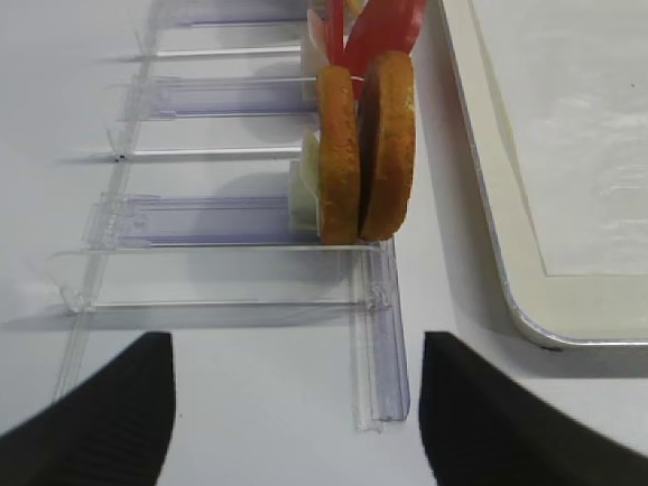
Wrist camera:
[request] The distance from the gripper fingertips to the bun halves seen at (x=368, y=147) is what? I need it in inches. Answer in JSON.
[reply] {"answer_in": 7.0}
